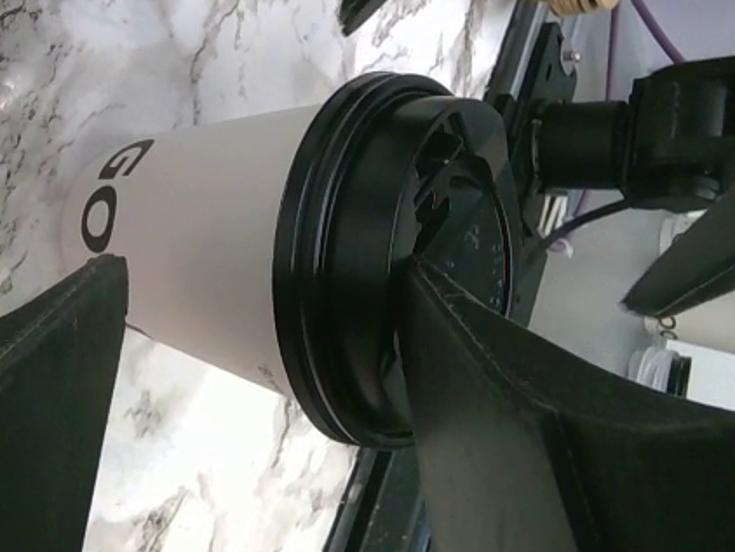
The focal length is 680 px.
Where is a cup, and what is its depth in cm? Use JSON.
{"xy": [267, 232], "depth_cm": 14.1}
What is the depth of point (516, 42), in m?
0.49
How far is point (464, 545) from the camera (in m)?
0.09
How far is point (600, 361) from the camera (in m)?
0.66
